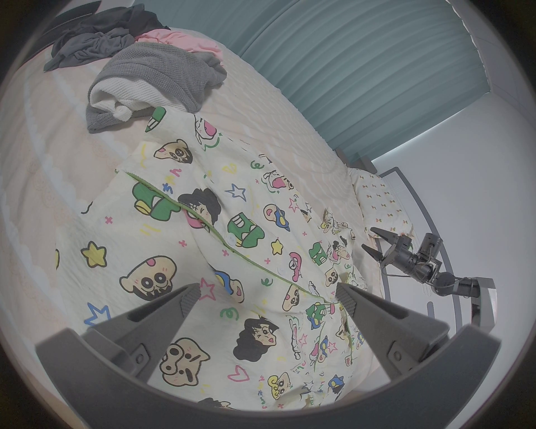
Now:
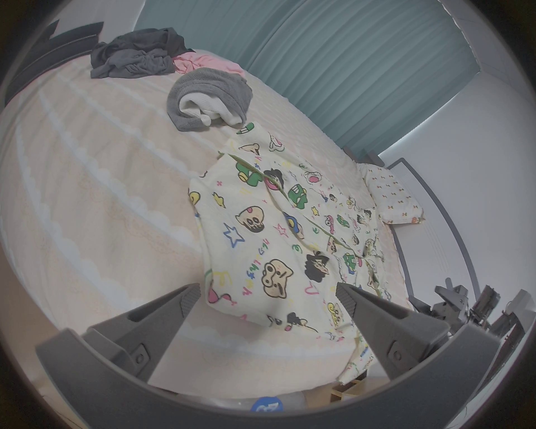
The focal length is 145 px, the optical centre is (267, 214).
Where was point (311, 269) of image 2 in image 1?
[246, 344]
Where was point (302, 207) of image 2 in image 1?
[253, 244]
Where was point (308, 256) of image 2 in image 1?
[248, 322]
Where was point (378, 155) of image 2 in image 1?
[372, 161]
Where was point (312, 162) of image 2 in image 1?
[291, 167]
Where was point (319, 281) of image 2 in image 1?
[256, 359]
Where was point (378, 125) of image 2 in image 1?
[376, 130]
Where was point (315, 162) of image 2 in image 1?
[295, 168]
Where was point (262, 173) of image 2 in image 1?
[175, 200]
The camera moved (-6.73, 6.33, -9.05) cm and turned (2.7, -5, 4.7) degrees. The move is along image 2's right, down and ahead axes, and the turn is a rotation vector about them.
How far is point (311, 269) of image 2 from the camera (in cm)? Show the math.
In image 1: (246, 344)
Lens distortion: too large to triangulate
Depth ≈ 20.9 cm
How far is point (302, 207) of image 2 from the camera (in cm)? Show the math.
In image 1: (253, 244)
Lens distortion: small
With the camera's turn undone = (253, 244) rotated by (-2.7, 5, -4.7) degrees = (268, 252)
Shift in y = 252 − 207 = 45 px
Pixels from centre = 252 − 214 = 38 px
Depth = (focal length × move down − pixels from centre × move ahead) ÷ shift = (145 × 6.33 − 38 × (-9.05)) ÷ 45 = (917.85 − (-343.9)) ÷ 45 = 1261.75 ÷ 45 = 28.0 cm
